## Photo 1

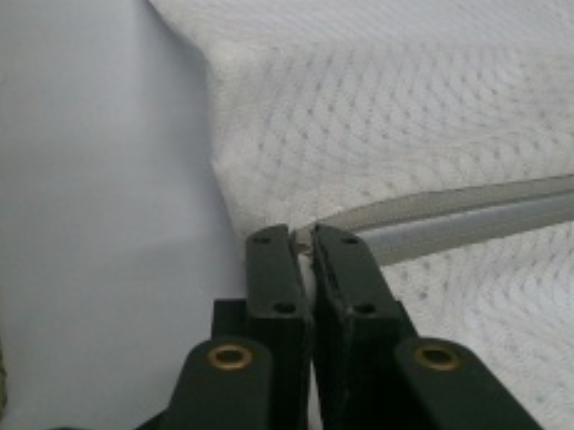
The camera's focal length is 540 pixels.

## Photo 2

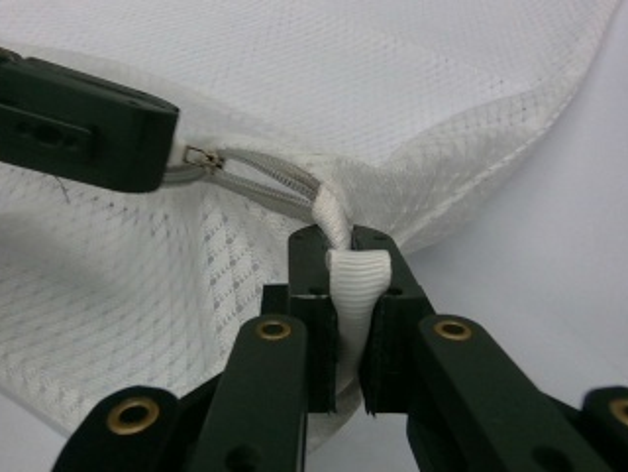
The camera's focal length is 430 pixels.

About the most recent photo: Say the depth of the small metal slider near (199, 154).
around 14.0 centimeters

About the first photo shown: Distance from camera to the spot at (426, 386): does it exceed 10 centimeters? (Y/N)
N

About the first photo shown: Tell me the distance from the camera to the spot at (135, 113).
around 16.4 centimeters

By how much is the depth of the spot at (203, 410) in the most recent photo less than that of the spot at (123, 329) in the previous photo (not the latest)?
6.0 centimeters

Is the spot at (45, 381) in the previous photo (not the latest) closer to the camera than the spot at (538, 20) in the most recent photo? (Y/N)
Y

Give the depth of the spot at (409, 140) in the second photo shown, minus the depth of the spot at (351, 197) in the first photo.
6.5 centimeters

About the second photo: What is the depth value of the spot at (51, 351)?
around 14.8 centimeters

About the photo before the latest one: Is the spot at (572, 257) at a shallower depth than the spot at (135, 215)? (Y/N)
N

